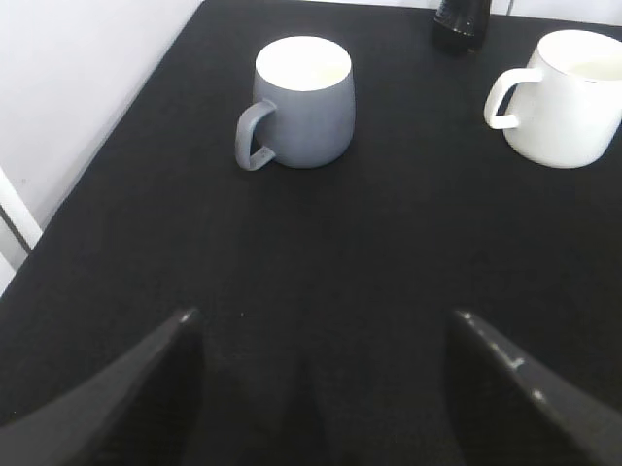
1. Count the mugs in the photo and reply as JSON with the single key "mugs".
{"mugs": 2}
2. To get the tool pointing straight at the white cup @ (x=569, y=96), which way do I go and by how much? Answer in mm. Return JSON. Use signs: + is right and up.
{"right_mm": 195, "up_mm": 29}
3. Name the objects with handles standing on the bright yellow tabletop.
The tabletop is black, not yellow; mugs.
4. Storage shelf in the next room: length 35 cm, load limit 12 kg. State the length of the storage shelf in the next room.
The storage shelf in the next room is 35 cm long.
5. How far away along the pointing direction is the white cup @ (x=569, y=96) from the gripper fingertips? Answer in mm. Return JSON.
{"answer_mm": 285}
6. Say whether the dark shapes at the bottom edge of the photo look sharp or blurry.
Blurry and out of focus
